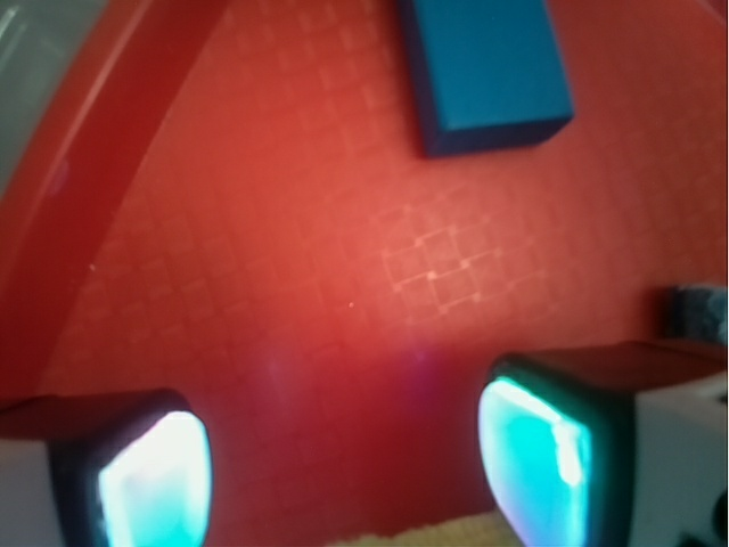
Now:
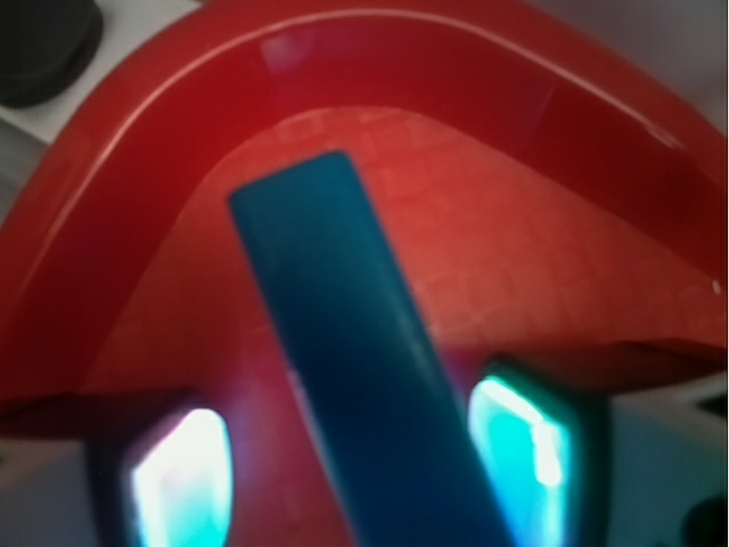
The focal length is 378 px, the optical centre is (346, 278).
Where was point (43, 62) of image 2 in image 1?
out of view
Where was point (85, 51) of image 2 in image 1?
out of view
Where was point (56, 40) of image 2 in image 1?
out of view
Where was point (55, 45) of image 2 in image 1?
out of view
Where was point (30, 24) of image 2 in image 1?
out of view
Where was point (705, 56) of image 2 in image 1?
out of view
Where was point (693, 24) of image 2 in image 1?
out of view
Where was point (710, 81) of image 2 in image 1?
out of view
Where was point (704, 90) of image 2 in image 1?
out of view
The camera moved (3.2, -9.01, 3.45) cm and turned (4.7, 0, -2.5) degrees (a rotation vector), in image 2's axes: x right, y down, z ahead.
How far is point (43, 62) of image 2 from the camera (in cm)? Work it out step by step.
Same point in image 1: out of view, so can't triangulate
Depth ≈ 7.1 cm
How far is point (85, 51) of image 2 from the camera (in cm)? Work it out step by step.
Same point in image 1: out of view, so can't triangulate
Depth ≈ 7.7 cm
